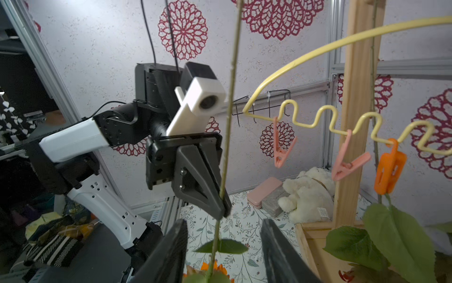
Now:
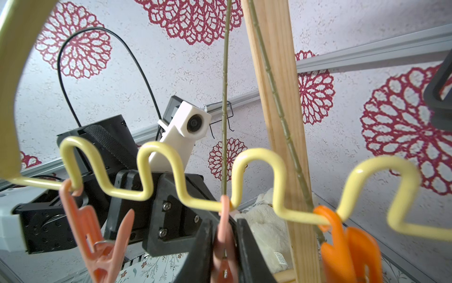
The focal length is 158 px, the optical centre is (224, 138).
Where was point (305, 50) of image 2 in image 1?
hidden
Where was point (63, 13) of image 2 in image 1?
[180, 9]
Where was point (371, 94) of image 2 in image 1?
[427, 100]
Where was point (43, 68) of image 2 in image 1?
[160, 50]
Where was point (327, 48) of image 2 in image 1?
[394, 56]
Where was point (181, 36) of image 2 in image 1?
[260, 31]
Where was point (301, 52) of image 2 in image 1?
hidden
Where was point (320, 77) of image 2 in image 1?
[381, 80]
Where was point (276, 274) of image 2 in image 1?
[316, 223]
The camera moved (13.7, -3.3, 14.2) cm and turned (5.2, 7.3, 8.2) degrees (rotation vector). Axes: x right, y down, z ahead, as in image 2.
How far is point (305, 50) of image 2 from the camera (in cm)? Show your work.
Same point in image 1: hidden, so can't triangulate
Estimated depth: about 43.6 cm
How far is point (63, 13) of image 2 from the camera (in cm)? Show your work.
Same point in image 1: (180, 9)
Lens distortion: small, but non-square pixels can throw off triangulation
Estimated depth: about 39.8 cm
